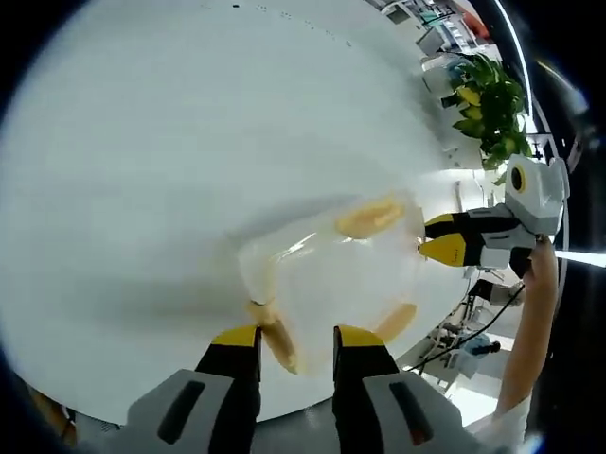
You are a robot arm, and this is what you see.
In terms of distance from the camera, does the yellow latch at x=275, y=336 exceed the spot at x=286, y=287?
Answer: nope
